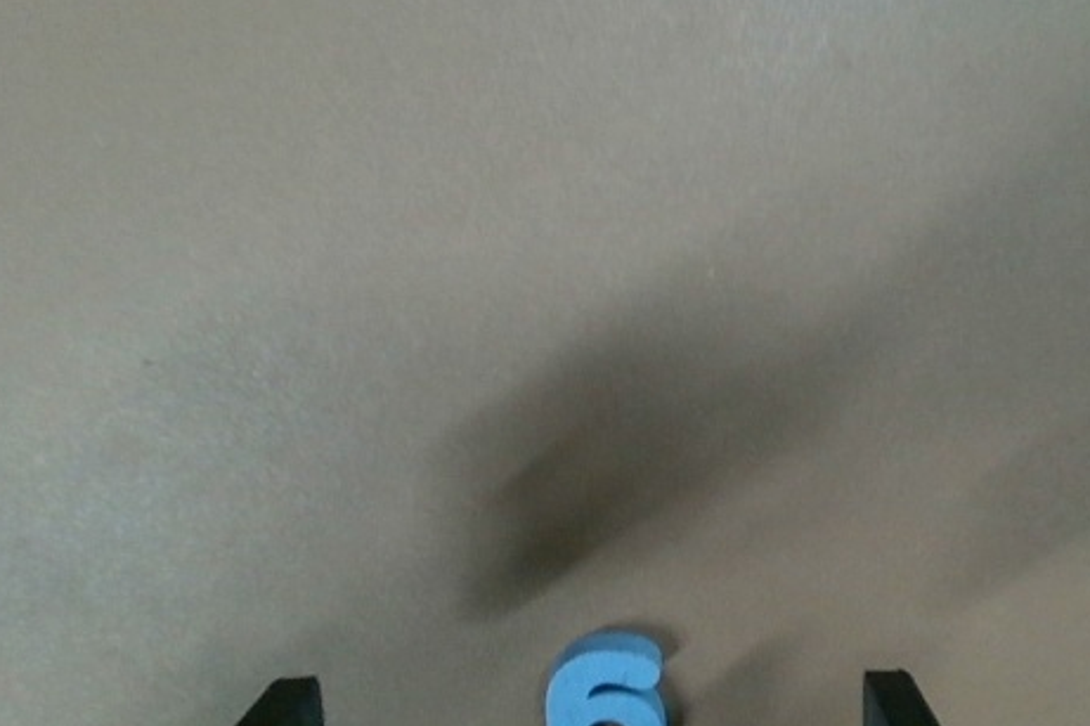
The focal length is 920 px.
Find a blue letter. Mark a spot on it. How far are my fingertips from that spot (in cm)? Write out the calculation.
Where the fingertips would meet: pixel (595, 686), depth ~ 16.4 cm
Blue letter: pixel (606, 715), depth ~ 18.0 cm
Forward = object depth - fingertip depth = 18.0 - 16.4 = 1.6 cm
Right of the fingertips ~ 0.1 cm
Down from the fingertips ~ 1.2 cm
Distance = sqrt(forward**2 + right**2 + down**2) = sqrt(1.6**2 + 0.1**2 + 1.2**2) = 2.0 cm
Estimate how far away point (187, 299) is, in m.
0.17
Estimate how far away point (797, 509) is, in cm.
18.0
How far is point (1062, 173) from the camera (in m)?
0.17
